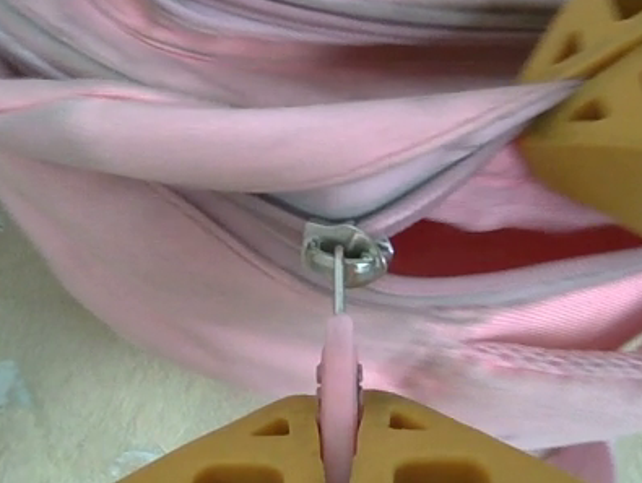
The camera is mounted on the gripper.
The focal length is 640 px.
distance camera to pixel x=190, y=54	4.4 inches
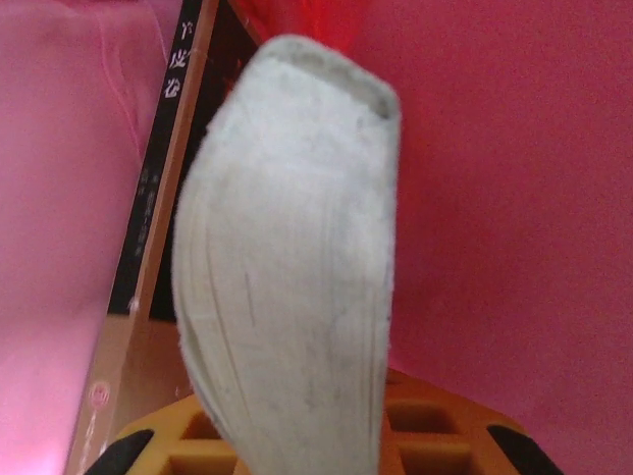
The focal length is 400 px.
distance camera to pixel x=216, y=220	2.3 inches
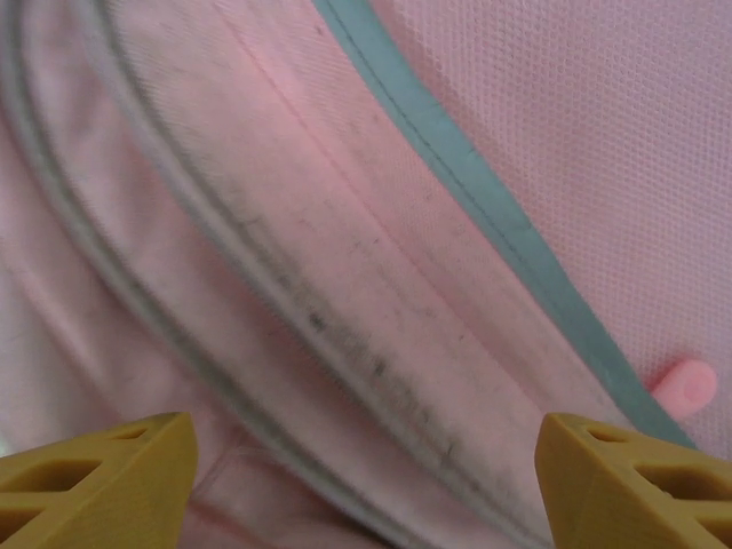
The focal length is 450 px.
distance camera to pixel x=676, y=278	4.9 inches
